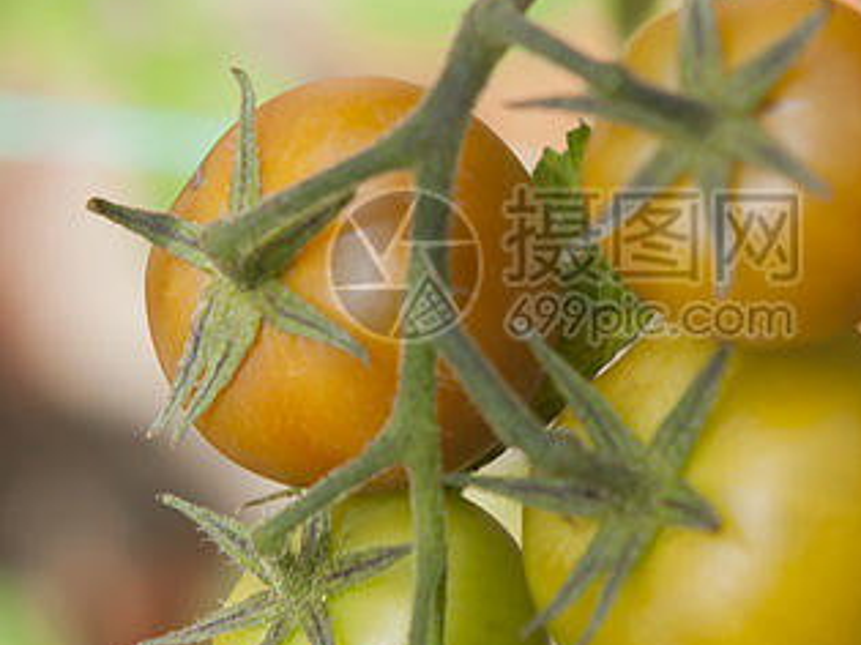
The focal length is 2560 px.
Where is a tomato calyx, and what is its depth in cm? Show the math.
Location: (236, 277)
Edges: (176, 441), (244, 72)
Size in the image = √((244 - 176)² + (441 - 72)²) = 375 px
Actual size ≈ 4.1 cm
Depth = focal length · actual size / size in the image = 2560 · 4.1 / 375 = 28.0 cm
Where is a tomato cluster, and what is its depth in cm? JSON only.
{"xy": [706, 255], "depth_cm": 26.0}
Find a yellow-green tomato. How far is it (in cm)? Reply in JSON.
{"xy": [777, 556], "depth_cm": 27.1}
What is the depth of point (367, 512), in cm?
30.2
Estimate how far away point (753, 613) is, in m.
0.271
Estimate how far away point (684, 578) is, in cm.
27.4
